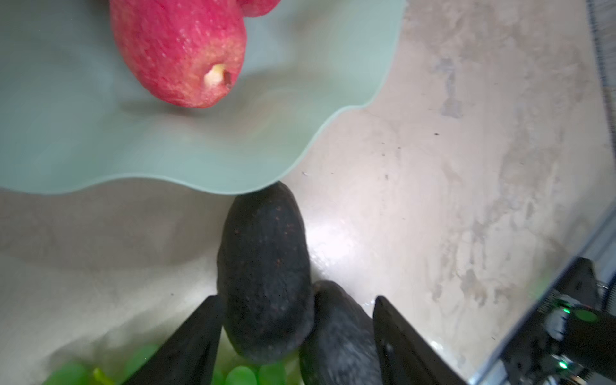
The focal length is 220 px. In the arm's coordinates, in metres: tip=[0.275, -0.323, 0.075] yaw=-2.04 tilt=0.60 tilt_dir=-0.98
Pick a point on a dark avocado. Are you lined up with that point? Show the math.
Dark avocado: pixel (264, 261)
Going straight down, the gripper lands at: (286, 298)
Offset right in the picture ≈ -0.011 m
Offset up in the picture ≈ 0.018 m
Picture right, in the arm's axes = (cos(yaw), sin(yaw)) = (cos(-2.04), sin(-2.04)) = (-0.452, -0.892)
Picture up, in the arm's axes = (-sin(yaw), cos(yaw)) = (0.892, -0.452)
Move = offset right * picture right + offset up * picture up = -0.011 * (-0.452, -0.892) + 0.018 * (0.892, -0.452) = (0.021, 0.002) m
Target = tip + move = (0.275, -0.323) + (0.021, 0.002) = (0.296, -0.321) m
Length of the move = sqrt(0.021^2 + 0.002^2) = 0.021 m
Lined up (within 0.02 m)? 0.021 >= 0.02, so no
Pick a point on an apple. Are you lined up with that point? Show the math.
Apple: pixel (180, 40)
Going straight down, the gripper lands at: (286, 298)
Offset right in the picture ≈ -0.048 m
Offset up in the picture ≈ 0.107 m
Picture right, in the arm's axes = (cos(yaw), sin(yaw)) = (cos(-2.04), sin(-2.04)) = (-0.452, -0.892)
Picture up, in the arm's axes = (-sin(yaw), cos(yaw)) = (0.892, -0.452)
Move = offset right * picture right + offset up * picture up = -0.048 * (-0.452, -0.892) + 0.107 * (0.892, -0.452) = (0.117, -0.006) m
Target = tip + move = (0.275, -0.323) + (0.117, -0.006) = (0.392, -0.329) m
Length of the move = sqrt(0.117^2 + (-0.006)^2) = 0.117 m
Lined up (within 0.02 m)? 0.117 >= 0.02, so no
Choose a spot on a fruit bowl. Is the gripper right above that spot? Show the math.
Fruit bowl: pixel (86, 131)
Going straight down, the gripper lands at: (286, 298)
Offset right in the picture ≈ -0.083 m
Offset up in the picture ≈ 0.071 m
Picture right, in the arm's axes = (cos(yaw), sin(yaw)) = (cos(-2.04), sin(-2.04)) = (-0.452, -0.892)
Picture up, in the arm's axes = (-sin(yaw), cos(yaw)) = (0.892, -0.452)
Move = offset right * picture right + offset up * picture up = -0.083 * (-0.452, -0.892) + 0.071 * (0.892, -0.452) = (0.101, 0.042) m
Target = tip + move = (0.275, -0.323) + (0.101, 0.042) = (0.376, -0.281) m
Length of the move = sqrt(0.101^2 + 0.042^2) = 0.109 m
Lined up (within 0.02 m)? 0.109 >= 0.02, so no
